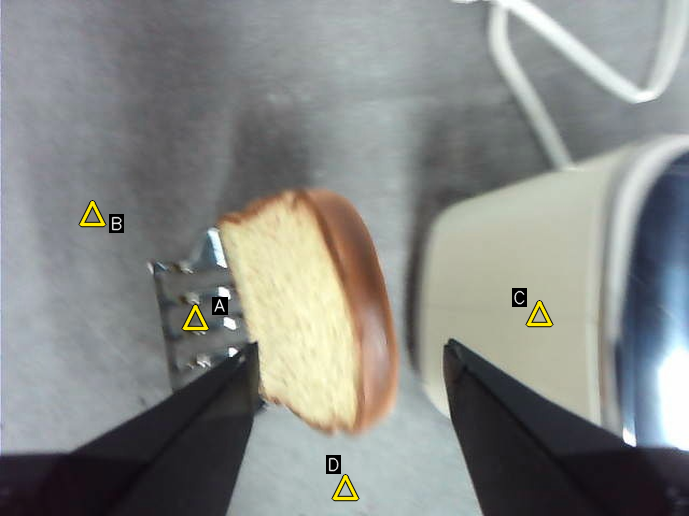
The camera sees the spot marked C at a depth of 20.5 cm.
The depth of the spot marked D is 31.8 cm.
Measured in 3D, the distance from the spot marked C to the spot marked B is 25.1 cm.
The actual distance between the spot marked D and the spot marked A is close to 14.6 cm.
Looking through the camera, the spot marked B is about 28.9 cm away.
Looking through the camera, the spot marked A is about 29.9 cm away.
